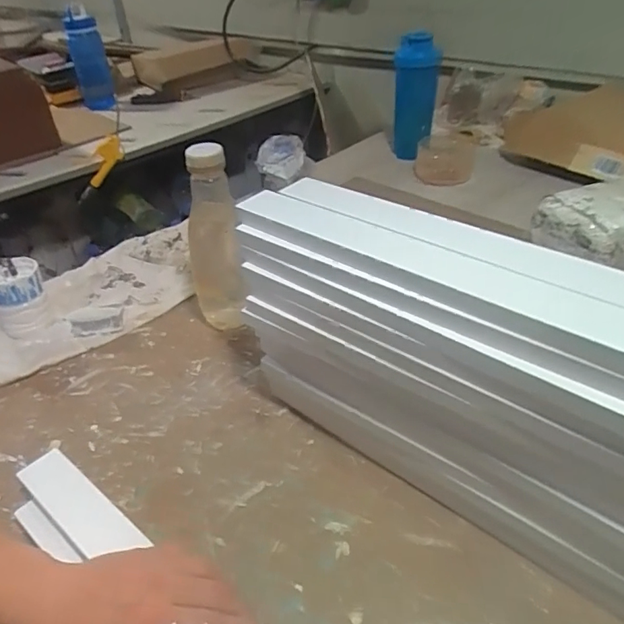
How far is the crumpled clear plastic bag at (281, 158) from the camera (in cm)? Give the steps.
Edges: (256, 159), (306, 159)
Actual size ≈ 8.6 cm
Size in the image = 306 - 256 = 50 px
Focal length ≈ 500 px
Distance = focal length * actual size / size in the image = 500 * 8.6 / 50 = 86.0 cm
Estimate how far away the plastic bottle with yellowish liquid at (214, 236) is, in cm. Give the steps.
Edges: (201, 142), (224, 331)
Actual size ≈ 22.8 cm
Size in the image = sqrt((224 - 201)^2 + (331 - 142)^2) = 190 px
Distance = focal length * actual size / size in the image = 500 * 22.8 / 190 = 60.0 cm
